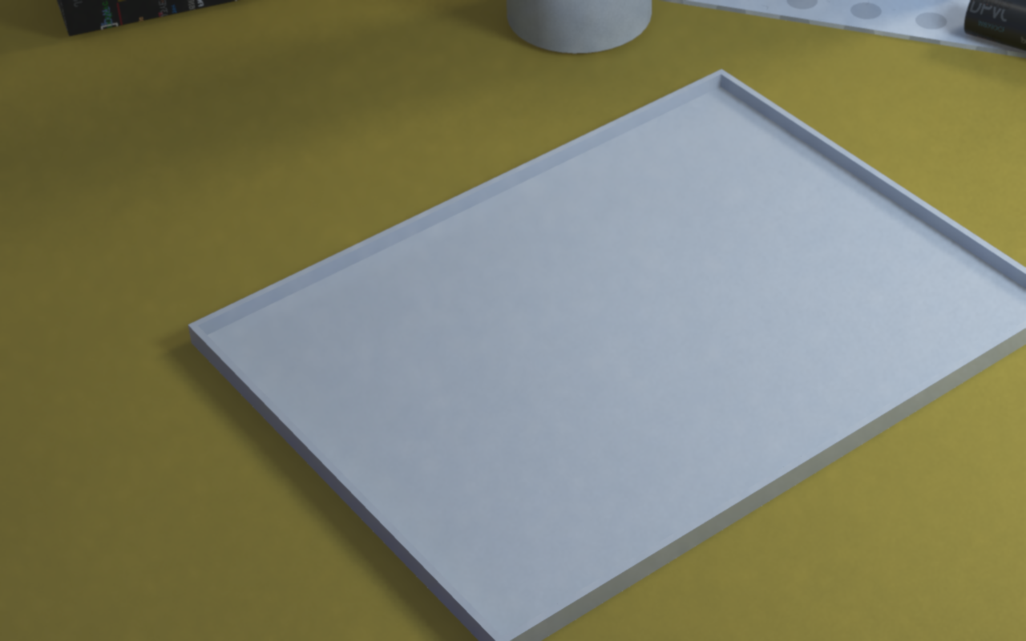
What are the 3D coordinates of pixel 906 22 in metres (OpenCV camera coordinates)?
(0.203, -0.154, 1.032)

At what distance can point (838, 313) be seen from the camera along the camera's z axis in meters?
0.862

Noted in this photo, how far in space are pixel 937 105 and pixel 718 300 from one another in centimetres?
18.8

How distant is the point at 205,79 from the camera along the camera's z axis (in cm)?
102.0

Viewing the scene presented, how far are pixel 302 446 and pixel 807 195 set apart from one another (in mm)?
275

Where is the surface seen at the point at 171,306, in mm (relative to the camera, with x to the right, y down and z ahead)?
(-151, -6, 886)

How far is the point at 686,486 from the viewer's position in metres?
0.787

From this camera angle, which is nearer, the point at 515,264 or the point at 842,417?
the point at 842,417

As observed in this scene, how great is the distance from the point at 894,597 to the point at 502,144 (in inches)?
12.91

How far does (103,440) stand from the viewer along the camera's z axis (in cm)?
82.3

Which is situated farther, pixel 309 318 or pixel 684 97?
pixel 684 97

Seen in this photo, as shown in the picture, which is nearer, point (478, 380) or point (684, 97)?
point (478, 380)

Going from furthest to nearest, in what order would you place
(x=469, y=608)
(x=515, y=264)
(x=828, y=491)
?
(x=515, y=264) → (x=828, y=491) → (x=469, y=608)

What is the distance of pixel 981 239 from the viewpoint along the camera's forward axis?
2.903 ft

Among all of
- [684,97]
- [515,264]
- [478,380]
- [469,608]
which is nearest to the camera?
[469,608]

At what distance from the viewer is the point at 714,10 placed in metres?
1.052

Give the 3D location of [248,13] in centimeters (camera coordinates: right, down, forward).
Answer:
(-14.2, -16.4, 106.6)

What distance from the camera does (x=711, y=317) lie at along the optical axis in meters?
0.863

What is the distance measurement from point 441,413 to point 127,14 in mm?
349

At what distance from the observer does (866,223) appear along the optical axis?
2.978 feet

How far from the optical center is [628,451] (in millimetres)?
803

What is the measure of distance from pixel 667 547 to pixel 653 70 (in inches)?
13.11

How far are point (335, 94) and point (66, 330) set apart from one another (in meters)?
0.206
